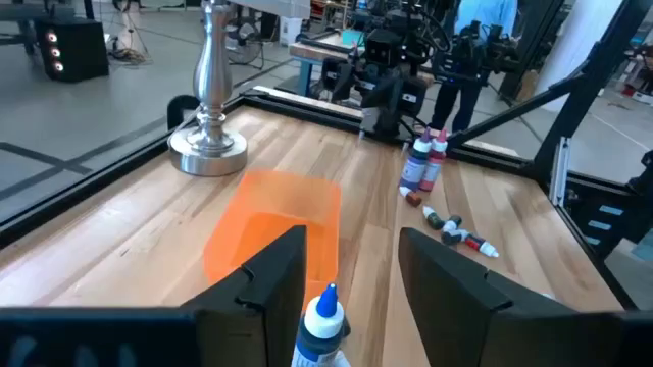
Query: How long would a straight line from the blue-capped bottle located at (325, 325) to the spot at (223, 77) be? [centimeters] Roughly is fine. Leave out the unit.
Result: 42
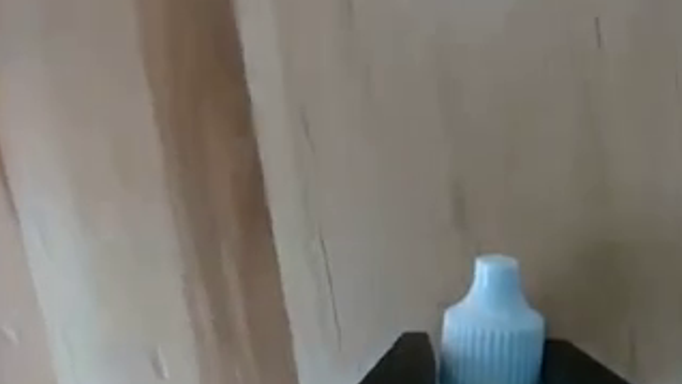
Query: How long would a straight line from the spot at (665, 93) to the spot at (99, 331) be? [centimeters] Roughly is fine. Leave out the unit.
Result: 10
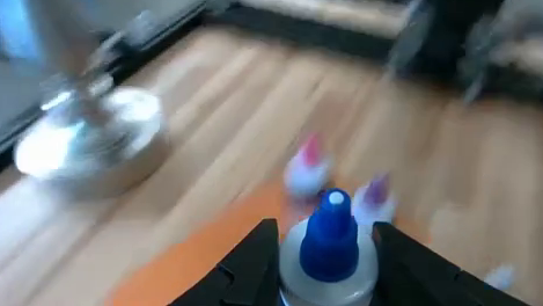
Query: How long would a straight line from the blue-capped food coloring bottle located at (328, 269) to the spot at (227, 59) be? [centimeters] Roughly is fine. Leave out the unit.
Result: 52
